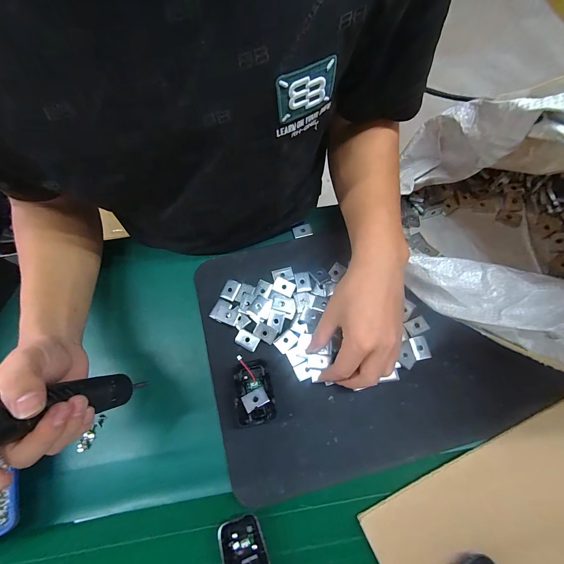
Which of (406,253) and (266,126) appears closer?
(266,126)

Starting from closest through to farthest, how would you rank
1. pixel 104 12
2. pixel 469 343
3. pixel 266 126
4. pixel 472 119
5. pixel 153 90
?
pixel 104 12
pixel 153 90
pixel 266 126
pixel 472 119
pixel 469 343

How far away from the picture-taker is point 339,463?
0.987ft

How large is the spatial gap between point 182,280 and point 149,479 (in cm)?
24.5

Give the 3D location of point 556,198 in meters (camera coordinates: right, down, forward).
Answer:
(0.389, -0.118, 0.421)

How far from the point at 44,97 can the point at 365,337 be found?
0.299 m

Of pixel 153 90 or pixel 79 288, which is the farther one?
pixel 79 288

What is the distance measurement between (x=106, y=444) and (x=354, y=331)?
319 mm

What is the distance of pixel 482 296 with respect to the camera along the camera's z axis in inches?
12.23

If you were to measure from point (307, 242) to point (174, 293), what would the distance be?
20.3cm

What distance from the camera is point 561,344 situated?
263 mm

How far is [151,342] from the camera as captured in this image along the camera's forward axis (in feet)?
1.175

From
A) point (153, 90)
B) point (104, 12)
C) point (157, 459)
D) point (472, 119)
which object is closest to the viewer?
point (104, 12)

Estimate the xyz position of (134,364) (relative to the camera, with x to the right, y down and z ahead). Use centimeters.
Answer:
(-19.6, 11.0, 34.8)

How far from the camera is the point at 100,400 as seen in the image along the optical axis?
0.245m

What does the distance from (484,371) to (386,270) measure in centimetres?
19.9

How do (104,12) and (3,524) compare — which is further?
(3,524)

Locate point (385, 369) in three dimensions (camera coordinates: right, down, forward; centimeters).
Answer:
(10.3, 8.9, 27.9)

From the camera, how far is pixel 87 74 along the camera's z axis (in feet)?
0.549

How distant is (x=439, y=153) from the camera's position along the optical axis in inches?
13.97

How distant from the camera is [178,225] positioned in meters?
0.313

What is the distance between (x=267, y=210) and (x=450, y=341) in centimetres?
28.6

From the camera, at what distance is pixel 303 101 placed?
0.208m
